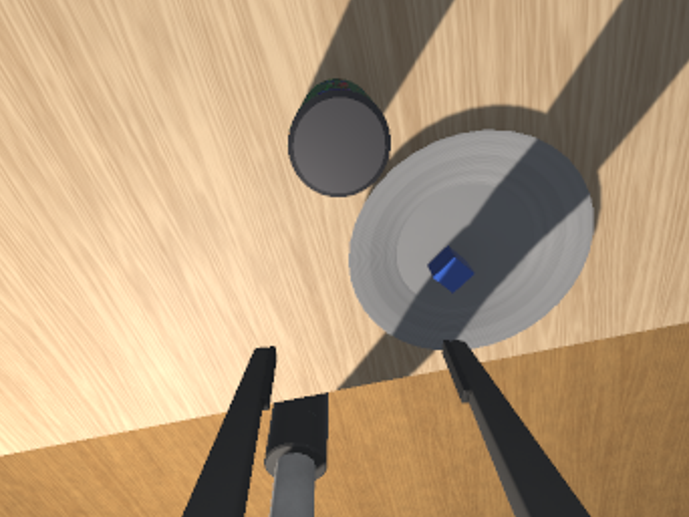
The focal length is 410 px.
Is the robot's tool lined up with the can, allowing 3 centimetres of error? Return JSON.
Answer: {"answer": false}
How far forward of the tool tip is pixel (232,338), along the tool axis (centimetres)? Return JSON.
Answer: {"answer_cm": 25.9}
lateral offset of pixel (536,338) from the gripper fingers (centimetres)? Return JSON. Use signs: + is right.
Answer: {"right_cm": 23.6}
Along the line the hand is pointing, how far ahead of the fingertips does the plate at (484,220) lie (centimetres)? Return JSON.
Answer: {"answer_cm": 25.1}
